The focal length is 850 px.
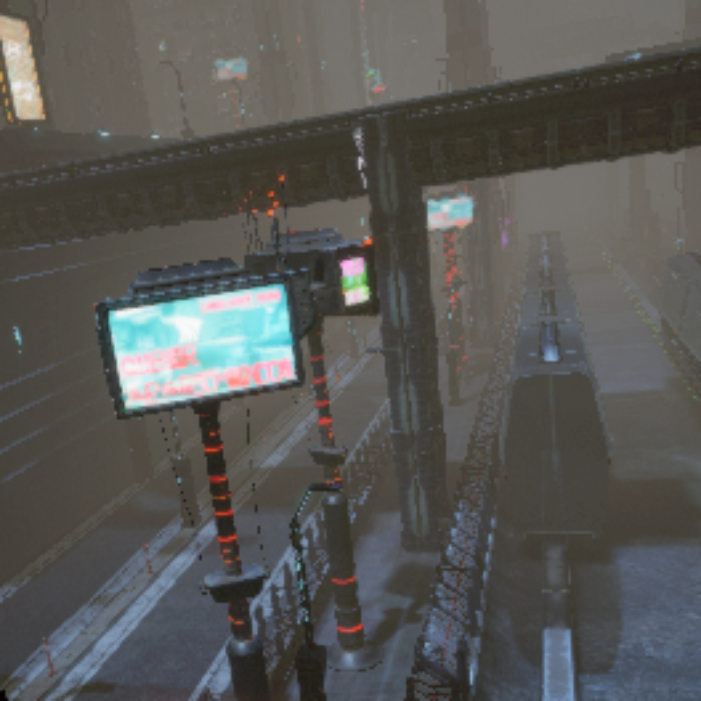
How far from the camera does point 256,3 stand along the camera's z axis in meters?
72.0

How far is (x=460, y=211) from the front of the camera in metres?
43.3

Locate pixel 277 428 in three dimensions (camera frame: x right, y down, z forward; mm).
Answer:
(-3684, 3866, 40128)

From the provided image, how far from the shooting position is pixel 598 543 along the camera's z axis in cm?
2680

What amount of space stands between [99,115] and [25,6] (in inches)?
792

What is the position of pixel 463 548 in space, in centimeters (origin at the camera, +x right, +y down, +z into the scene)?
(291, 545, 2315)

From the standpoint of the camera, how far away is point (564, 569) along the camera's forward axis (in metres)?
23.6

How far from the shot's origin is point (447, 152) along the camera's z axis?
21953mm

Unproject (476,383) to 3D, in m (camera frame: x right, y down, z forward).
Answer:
(6.10, 1.93, 44.64)

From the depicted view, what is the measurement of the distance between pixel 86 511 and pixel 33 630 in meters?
8.98

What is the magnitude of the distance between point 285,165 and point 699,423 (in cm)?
2350

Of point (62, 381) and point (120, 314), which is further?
point (62, 381)

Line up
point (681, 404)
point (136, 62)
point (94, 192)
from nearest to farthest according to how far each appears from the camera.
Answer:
point (94, 192)
point (681, 404)
point (136, 62)

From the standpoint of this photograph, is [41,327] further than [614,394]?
No

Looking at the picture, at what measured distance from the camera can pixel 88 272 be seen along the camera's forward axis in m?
31.9

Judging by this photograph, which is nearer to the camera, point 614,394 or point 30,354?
point 30,354

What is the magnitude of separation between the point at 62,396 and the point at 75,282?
4.47 meters

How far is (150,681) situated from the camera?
1869 centimetres

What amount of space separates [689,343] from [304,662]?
2804cm

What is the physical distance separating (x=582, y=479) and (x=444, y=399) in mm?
17608

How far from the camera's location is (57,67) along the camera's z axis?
52647mm

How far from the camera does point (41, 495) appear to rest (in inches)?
1087

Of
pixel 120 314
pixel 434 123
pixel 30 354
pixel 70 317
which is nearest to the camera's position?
pixel 120 314
